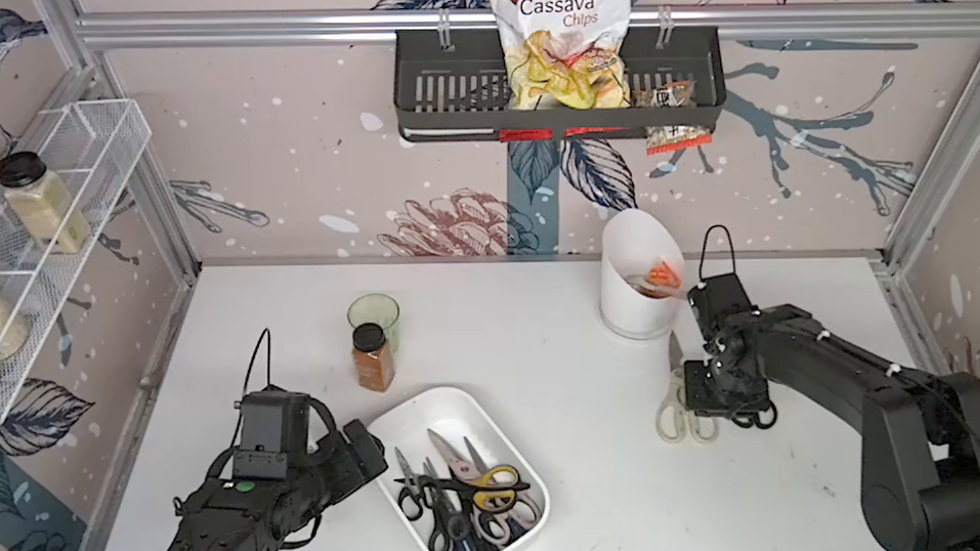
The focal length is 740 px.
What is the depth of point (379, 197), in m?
1.195
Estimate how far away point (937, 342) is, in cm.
117.7
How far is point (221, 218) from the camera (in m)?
1.216
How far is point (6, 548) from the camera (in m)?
0.844
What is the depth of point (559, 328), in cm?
113.9
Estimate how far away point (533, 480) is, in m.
0.912
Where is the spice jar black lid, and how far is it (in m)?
(39, 197), 0.744 m
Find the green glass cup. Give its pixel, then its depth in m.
(370, 308), 1.097 m
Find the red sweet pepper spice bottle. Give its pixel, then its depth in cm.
(374, 356), 101.4 cm
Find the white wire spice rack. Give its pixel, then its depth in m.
(25, 255), 0.806 m
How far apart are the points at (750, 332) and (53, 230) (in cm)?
71.3
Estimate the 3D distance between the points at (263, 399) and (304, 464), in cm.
9.1
